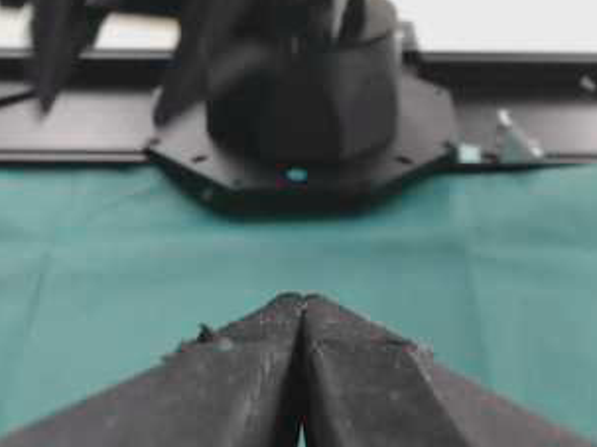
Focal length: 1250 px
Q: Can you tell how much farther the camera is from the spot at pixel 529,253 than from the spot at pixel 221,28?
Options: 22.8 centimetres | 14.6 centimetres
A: 22.8 centimetres
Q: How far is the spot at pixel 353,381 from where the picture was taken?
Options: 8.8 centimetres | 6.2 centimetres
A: 8.8 centimetres
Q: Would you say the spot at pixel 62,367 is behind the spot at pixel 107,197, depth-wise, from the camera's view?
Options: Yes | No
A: No
